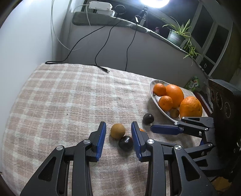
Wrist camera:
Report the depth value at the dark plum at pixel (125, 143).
13.6 cm
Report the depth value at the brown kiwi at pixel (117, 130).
14.5 cm
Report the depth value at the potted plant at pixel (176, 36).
48.6 cm
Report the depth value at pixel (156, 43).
48.5 cm
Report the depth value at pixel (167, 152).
6.5 cm
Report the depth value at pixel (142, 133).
9.6 cm
